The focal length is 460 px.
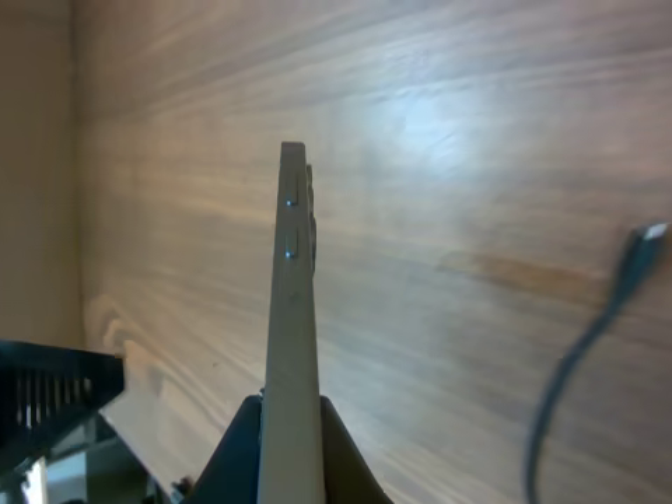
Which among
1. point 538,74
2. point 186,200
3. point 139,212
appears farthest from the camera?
point 139,212

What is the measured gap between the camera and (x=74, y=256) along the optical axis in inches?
30.43

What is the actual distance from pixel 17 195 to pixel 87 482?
6.987 feet

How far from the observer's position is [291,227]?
10.0cm

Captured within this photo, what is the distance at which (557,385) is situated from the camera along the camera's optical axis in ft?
0.812

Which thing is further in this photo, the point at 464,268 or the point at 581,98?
the point at 464,268

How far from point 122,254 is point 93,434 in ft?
6.642

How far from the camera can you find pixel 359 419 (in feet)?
1.133

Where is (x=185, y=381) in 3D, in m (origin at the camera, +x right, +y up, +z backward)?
(-0.183, -0.157, -0.535)

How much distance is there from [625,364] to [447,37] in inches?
7.74

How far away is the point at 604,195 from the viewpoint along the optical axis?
0.740 ft

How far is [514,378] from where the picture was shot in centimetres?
26.3

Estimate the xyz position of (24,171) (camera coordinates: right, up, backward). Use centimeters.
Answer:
(-51.3, 13.3, -69.5)

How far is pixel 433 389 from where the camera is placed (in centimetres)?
29.9

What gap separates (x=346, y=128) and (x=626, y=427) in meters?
0.237

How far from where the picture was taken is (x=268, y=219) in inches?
15.64

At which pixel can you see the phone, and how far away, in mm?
[291,282], 84 mm

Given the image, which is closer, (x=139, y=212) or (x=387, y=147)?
(x=387, y=147)
